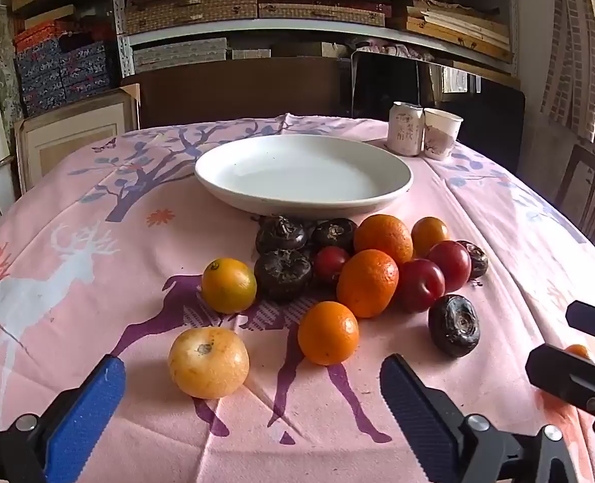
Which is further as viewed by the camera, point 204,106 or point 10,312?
point 204,106

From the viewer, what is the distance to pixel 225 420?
141 mm

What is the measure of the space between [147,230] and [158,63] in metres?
1.147

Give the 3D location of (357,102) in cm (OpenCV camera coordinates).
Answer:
(25.2, -55.6, 114.2)

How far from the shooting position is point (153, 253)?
0.260 m

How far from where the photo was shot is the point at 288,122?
2.102 feet

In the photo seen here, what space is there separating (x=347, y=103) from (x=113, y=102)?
3.126ft

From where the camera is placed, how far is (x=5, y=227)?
0.274 meters

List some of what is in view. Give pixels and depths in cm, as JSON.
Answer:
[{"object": "small orange", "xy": [328, 333], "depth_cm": 16.3}, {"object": "white plate", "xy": [303, 177], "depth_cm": 39.3}, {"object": "pink tablecloth", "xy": [4, 343], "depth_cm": 15.0}]

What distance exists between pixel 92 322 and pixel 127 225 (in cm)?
14.0

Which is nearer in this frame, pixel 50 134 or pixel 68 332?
pixel 68 332

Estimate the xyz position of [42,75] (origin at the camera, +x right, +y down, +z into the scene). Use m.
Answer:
(-1.141, -0.843, 0.936)

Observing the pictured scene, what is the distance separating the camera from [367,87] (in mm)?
1113

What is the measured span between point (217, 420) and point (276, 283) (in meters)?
0.100

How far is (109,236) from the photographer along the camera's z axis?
28.0 cm

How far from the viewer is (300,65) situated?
3.672ft

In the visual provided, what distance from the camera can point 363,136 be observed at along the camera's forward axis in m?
0.587

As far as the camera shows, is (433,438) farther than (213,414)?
No
